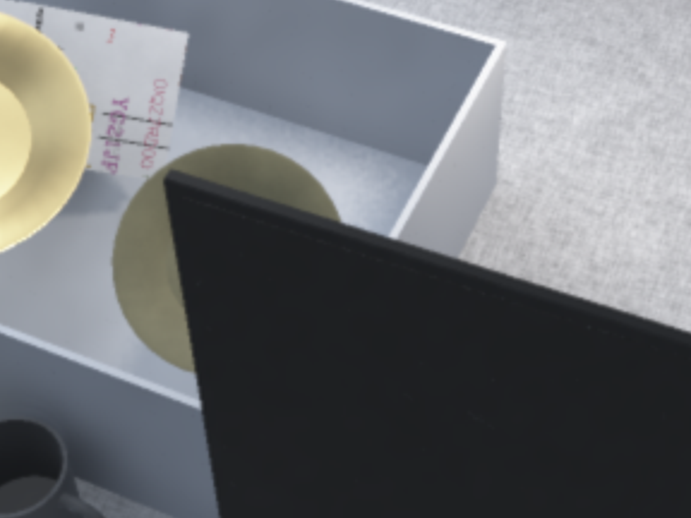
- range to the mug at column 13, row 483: 1.22m
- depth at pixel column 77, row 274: 1.35m
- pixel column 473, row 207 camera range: 1.35m
